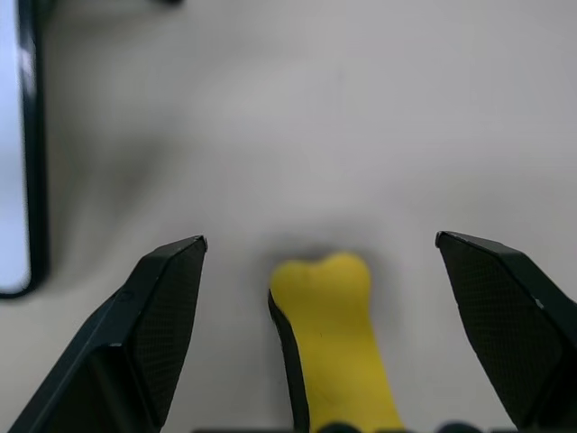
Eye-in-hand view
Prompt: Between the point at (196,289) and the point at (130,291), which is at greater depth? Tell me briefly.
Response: Farther: the point at (196,289)

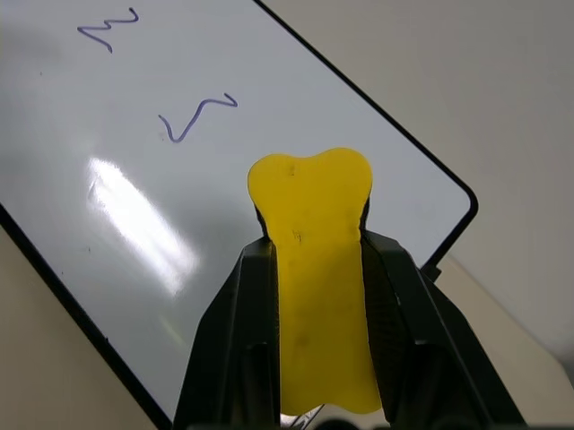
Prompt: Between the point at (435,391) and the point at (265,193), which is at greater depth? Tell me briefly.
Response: Farther: the point at (265,193)

